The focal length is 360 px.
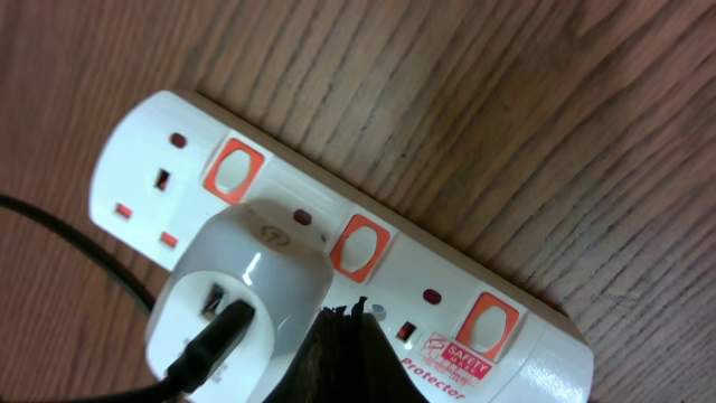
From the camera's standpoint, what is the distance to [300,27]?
14.0 centimetres

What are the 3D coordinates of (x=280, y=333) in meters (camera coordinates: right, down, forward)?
(-0.022, 0.039, 0.105)

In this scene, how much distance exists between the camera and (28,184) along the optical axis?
183 millimetres

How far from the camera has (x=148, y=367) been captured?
19.9 cm

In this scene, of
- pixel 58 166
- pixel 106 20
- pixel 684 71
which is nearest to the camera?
pixel 684 71

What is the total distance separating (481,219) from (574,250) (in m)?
0.04

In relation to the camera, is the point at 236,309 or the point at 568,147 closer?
the point at 236,309

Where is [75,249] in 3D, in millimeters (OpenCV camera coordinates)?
(-146, 26, 188)

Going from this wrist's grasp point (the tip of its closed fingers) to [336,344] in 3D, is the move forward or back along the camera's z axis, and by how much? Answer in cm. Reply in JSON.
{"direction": "back", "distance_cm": 2.0}

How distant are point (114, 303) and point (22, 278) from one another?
5.8 cm

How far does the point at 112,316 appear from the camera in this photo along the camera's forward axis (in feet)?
0.64

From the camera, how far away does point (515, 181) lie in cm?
13.9

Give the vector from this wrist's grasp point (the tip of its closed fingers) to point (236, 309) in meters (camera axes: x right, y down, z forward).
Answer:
(-0.033, -0.004, 0.006)

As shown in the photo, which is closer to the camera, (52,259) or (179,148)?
(179,148)

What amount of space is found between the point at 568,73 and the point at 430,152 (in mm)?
55

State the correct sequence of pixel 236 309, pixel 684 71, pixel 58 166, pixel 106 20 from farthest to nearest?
1. pixel 58 166
2. pixel 106 20
3. pixel 684 71
4. pixel 236 309

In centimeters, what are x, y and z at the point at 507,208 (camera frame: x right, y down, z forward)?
(6.0, 0.3, 14.2)

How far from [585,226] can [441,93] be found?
0.07m

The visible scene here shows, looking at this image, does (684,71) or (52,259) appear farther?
(52,259)

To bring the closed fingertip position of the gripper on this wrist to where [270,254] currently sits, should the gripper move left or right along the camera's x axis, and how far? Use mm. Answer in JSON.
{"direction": "left", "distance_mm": 24}

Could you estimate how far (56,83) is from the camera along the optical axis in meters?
0.17

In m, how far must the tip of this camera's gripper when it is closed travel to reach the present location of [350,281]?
0.04

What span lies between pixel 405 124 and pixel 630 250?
9.9 centimetres

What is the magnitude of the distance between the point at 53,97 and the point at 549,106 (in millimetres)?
216

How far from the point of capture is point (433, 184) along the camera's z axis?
0.14 meters

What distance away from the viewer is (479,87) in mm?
134

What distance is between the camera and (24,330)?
21.1cm
